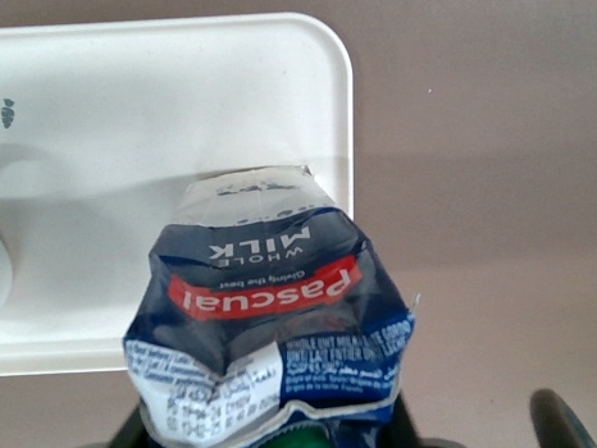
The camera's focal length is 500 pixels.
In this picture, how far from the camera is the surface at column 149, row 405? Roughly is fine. 12 centimetres
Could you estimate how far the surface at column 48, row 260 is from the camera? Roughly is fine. 31 centimetres
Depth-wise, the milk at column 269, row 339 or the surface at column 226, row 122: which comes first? the milk at column 269, row 339
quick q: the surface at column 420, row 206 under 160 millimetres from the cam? no
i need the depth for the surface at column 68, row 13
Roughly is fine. 26 centimetres
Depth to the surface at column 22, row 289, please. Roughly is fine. 32 centimetres
